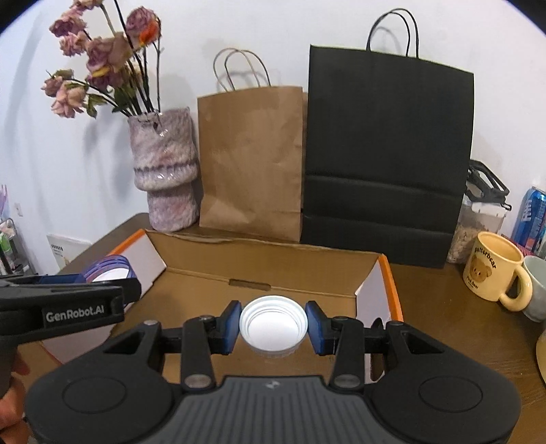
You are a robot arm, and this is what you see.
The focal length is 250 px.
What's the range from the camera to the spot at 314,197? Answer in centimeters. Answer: 37.2 centimeters.
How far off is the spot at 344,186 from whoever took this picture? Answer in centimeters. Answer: 35.5 centimeters.
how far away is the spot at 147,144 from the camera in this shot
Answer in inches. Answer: 14.9 inches.
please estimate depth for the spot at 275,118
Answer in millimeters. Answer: 376 millimeters.
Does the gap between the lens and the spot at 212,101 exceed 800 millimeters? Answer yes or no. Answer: No.
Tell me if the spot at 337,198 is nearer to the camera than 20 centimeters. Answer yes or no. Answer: No.
